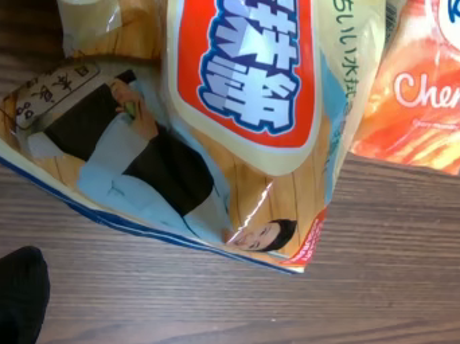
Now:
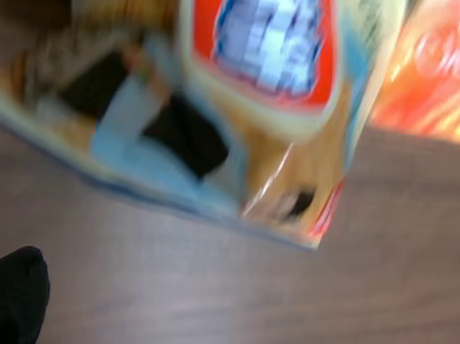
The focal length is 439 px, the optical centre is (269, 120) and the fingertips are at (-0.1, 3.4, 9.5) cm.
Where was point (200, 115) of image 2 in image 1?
[185, 151]
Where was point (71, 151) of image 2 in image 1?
[60, 184]
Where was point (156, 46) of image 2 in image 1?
[144, 83]
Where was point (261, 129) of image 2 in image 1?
[244, 164]
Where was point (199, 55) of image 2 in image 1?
[184, 95]
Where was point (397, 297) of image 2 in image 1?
[383, 320]
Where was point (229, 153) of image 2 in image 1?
[213, 187]
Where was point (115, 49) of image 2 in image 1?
[104, 85]
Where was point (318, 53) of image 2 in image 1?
[298, 89]
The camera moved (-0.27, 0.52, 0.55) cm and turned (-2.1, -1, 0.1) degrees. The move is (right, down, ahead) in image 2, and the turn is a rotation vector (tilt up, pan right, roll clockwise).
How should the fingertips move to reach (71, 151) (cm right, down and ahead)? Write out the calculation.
Match in image 1: (60, 184)
Lens distortion: small
Corrected for the turn = (60, 184) rotated by (2.1, 1, -0.1) degrees = (70, 168)
Disparity in y = 168 - 151 = 17 px
Pixels from centre = 168 - 120 = 48 px
Depth = (focal length · move down - pixels from centre · move ahead) / disparity = (439 · 0.52 - 48 · 0.55) / 17 = (228.28 - 26.4) / 17 = 201.88 / 17 = 11.9 cm
Right of the camera = (x - centre x) · depth / focal length = (71 - 269) · 11.9 / 439 = -5.4 cm
Down from the camera = (y - centre y) · depth / focal length = (151 - 120) · 11.9 / 439 = 0.8 cm
From the fingertips = (right, down, depth) - fingertips = (-5.4, 0.8, 11.9) - (-0.1, 3.4, 9.5) = (-5.3, -2.6, 2.4) cm
Is that point where the fingertips would close? no
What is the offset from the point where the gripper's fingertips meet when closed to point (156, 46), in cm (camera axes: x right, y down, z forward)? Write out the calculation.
Match in image 1: (144, 83)
Lens distortion: small
Corrected for the turn = (144, 83) rotated by (2.1, 1, -0.1) degrees = (152, 67)
Disparity in y = 67 - 46 = 21 px
Pixels from centre = 67 - 120 = -53 px
Depth = (focal length · move down - pixels from centre · move ahead) / disparity = (439 · 0.52 - (-53) · 0.55) / 21 = (228.28 - (-29.15)) / 21 = 257.43 / 21 = 12.3 cm
Right of the camera = (x - centre x) · depth / focal length = (156 - 269) · 12.3 / 439 = -3.2 cm
Down from the camera = (y - centre y) · depth / focal length = (46 - 120) · 12.3 / 439 = -2.1 cm
From the fingertips = (right, down, depth) - fingertips = (-3.2, -2.1, 12.3) - (-0.1, 3.4, 9.5) = (-3.1, -5.5, 2.8) cm
Is that point where the fingertips would close? no
